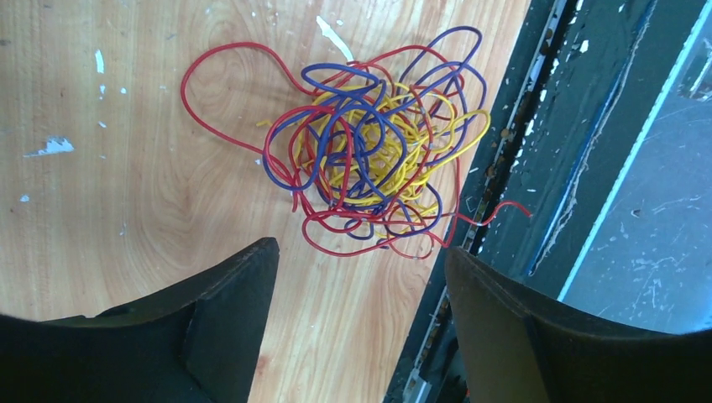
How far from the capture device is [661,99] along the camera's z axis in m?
0.29

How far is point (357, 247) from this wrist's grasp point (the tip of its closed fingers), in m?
0.09

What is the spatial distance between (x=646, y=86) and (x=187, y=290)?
13.54 inches

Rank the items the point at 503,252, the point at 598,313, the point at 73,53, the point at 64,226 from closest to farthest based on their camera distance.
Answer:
1. the point at 73,53
2. the point at 64,226
3. the point at 503,252
4. the point at 598,313

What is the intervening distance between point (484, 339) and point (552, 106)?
217mm

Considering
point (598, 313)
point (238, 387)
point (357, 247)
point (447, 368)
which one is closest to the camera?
point (238, 387)

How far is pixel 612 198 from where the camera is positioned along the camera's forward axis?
0.32 metres

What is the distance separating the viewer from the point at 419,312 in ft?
0.96

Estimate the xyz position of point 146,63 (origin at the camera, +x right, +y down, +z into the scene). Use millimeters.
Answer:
(-95, -62, 158)

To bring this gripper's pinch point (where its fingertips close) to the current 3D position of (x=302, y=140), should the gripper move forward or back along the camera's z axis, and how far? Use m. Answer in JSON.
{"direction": "forward", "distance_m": 0.041}

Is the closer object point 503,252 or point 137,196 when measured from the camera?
point 137,196

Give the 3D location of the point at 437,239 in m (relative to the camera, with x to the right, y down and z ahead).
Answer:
(0.055, 0.025, 0.263)

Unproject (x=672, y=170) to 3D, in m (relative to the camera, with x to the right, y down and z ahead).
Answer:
(0.290, -0.033, 0.335)

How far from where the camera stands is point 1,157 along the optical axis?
152 millimetres

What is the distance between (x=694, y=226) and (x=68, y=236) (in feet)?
1.80

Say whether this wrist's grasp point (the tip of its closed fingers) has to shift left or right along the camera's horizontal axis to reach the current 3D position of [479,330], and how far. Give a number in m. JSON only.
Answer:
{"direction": "right", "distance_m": 0.034}

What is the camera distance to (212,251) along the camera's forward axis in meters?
0.20

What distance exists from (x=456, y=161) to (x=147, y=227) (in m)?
0.19

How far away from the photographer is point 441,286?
0.29m

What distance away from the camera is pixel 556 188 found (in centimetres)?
28.8

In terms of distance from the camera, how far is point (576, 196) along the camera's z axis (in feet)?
0.97

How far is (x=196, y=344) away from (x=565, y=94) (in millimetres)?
277

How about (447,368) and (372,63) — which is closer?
(372,63)

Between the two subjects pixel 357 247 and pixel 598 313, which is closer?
pixel 357 247

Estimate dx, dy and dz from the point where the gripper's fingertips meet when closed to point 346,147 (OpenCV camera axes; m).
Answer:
(-0.007, -0.048, 0.034)

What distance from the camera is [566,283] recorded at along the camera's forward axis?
341 mm

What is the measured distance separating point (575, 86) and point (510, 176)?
7.7cm
